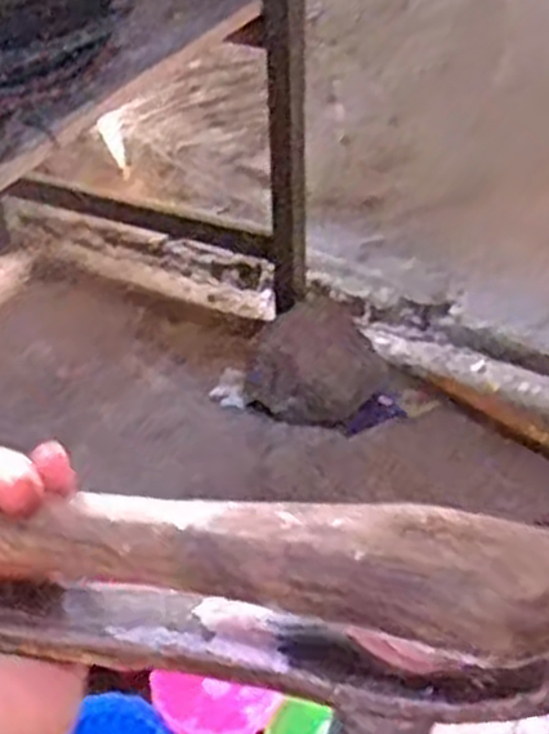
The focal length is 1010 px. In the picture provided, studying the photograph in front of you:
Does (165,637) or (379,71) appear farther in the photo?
(379,71)

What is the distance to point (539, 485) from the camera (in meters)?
1.255

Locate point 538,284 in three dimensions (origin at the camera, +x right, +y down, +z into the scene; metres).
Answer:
(0.328, -0.103, 1.260)

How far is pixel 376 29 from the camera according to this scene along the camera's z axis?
1.180 meters

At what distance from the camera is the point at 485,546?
1.025 ft

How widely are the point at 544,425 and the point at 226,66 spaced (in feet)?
2.000

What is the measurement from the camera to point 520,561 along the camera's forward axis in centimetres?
30.9

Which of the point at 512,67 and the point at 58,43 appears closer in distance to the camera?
the point at 58,43

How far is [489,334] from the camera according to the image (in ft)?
4.267

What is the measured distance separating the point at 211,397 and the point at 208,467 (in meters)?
0.098

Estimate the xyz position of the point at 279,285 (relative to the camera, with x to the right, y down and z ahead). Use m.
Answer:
(0.006, -0.111, 1.387)

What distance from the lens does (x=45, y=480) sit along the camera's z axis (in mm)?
296

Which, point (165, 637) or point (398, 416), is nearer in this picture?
point (165, 637)

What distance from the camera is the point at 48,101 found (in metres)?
0.880

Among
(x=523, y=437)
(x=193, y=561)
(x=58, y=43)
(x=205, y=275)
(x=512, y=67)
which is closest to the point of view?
(x=193, y=561)

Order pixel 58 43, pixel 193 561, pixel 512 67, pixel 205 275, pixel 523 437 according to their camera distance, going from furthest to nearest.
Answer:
pixel 205 275 → pixel 523 437 → pixel 512 67 → pixel 58 43 → pixel 193 561

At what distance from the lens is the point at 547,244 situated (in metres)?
1.242

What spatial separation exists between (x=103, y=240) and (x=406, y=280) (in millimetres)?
492

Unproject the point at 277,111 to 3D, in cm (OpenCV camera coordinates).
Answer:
(0.4, -31.4, 124.6)

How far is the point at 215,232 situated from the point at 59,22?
20.98 inches

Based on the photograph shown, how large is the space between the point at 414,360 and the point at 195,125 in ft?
1.420

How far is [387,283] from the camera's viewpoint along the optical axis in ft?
4.436

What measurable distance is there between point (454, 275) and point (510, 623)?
105.1 centimetres
